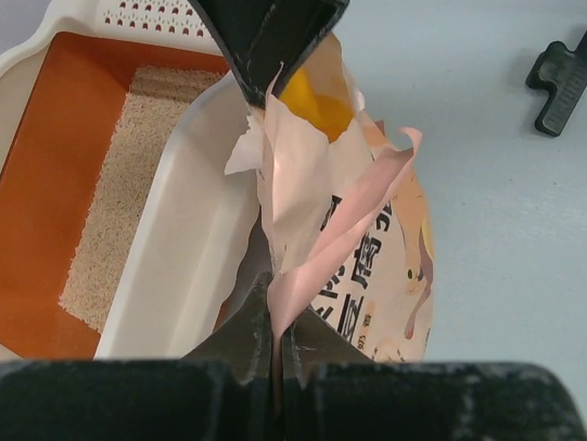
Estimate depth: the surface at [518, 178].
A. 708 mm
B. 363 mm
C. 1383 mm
B. 363 mm
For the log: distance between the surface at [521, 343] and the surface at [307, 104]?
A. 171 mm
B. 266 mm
B. 266 mm
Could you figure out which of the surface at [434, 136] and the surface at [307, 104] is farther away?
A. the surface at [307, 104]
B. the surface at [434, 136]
B. the surface at [434, 136]
